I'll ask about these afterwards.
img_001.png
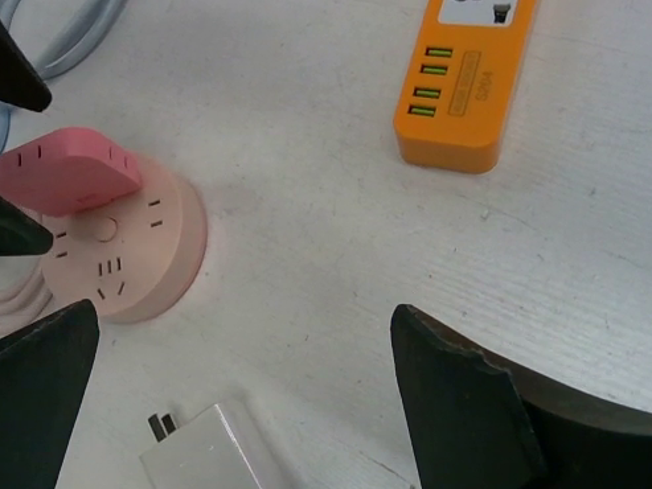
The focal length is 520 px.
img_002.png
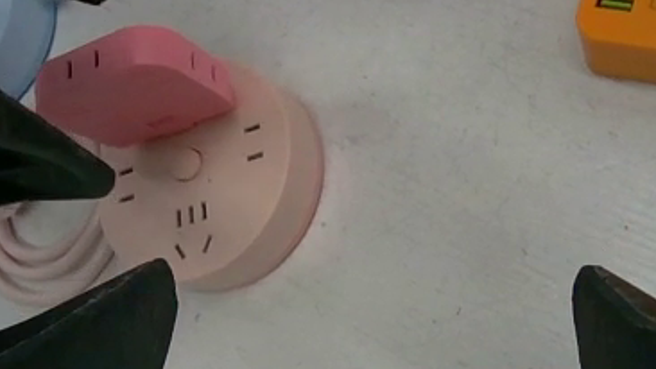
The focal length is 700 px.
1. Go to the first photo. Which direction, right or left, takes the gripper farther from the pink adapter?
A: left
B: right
B
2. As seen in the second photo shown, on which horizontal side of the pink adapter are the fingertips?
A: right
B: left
A
